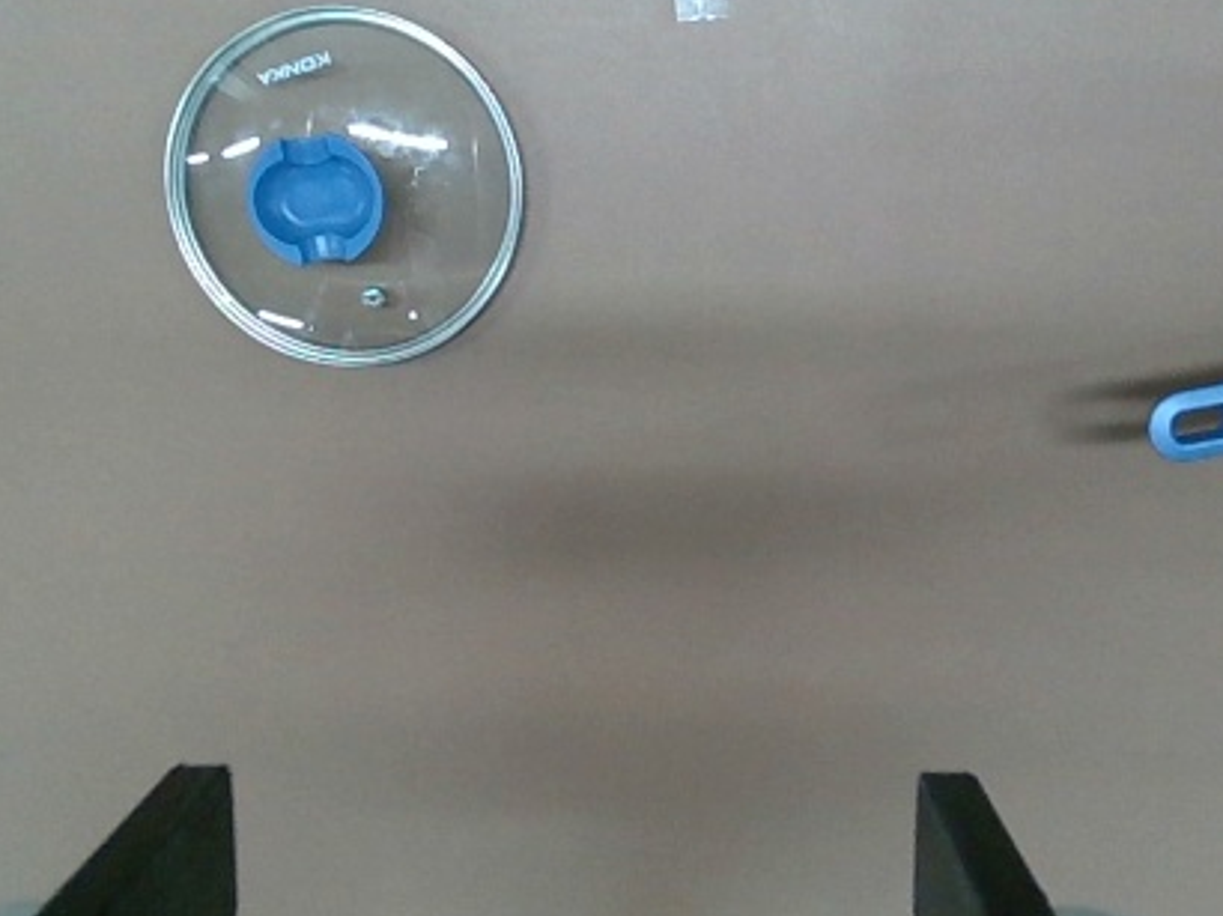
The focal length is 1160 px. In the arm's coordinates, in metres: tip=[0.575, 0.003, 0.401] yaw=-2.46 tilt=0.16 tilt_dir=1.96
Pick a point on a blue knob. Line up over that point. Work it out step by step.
Blue knob: pixel (317, 195)
Spot straight below the gripper: (671, 283)
Error right in the picture ≈ -0.153 m
Error up in the picture ≈ 0.049 m
Picture right, in the arm's axes = (cos(yaw), sin(yaw)) = (cos(-2.46), sin(-2.46)) = (-0.777, -0.630)
Picture up, in the arm's axes = (-sin(yaw), cos(yaw)) = (0.630, -0.777)
Move = error right × picture right + error up × picture up = -0.153 × (-0.777, -0.630) + 0.049 × (0.630, -0.777) = (0.150, 0.058) m
Target = tip + move = (0.575, 0.003) + (0.150, 0.058) = (0.725, 0.061) m
Distance to move = √(0.150² + 0.058²) = 0.161 m
Lined up to begin with (within 0.02 m)? 0.161 ≥ 0.02, so no
